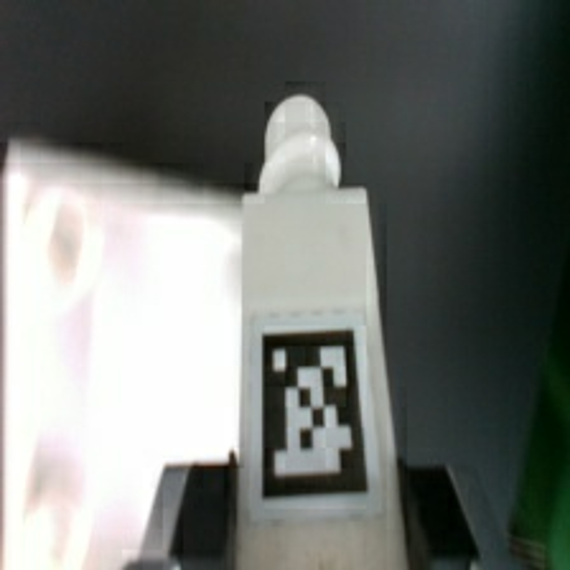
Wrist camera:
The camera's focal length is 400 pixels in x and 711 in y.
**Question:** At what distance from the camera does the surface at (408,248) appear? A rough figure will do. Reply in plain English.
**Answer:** The surface at (408,248) appears at a camera distance of 27 cm.

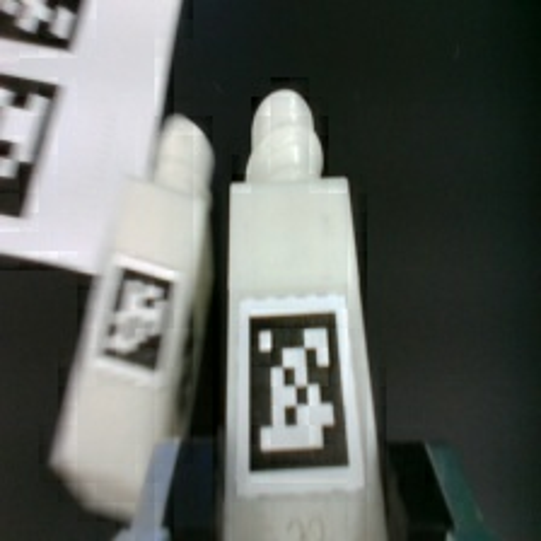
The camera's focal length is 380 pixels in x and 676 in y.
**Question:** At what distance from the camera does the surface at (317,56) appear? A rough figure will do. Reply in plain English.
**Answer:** The surface at (317,56) appears at a camera distance of 21 cm.

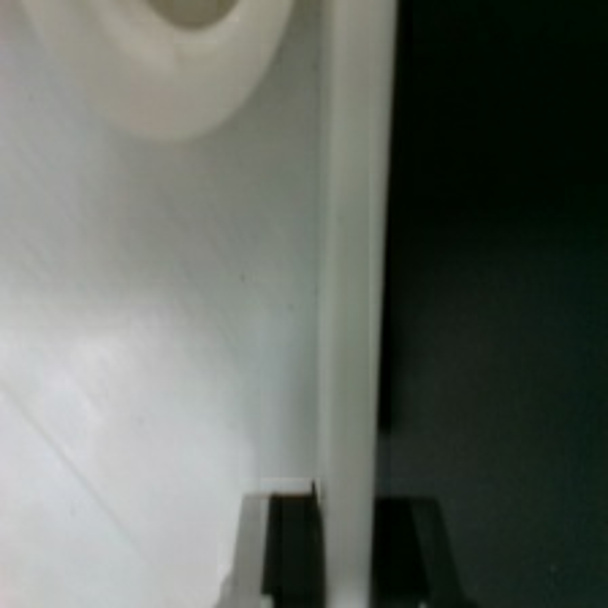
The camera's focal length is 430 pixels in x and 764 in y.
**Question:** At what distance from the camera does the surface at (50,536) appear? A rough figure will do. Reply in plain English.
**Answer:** The surface at (50,536) appears at a camera distance of 11 cm.

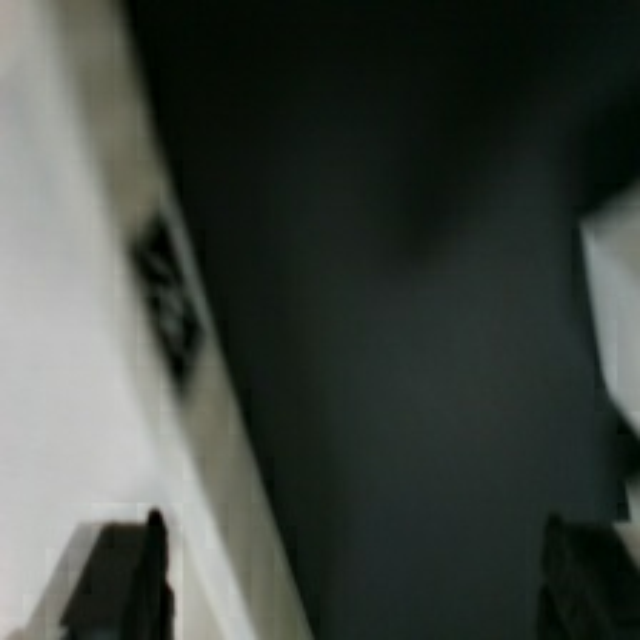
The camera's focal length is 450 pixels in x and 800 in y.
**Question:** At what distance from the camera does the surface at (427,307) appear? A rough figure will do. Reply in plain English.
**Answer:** The surface at (427,307) appears at a camera distance of 12 cm.

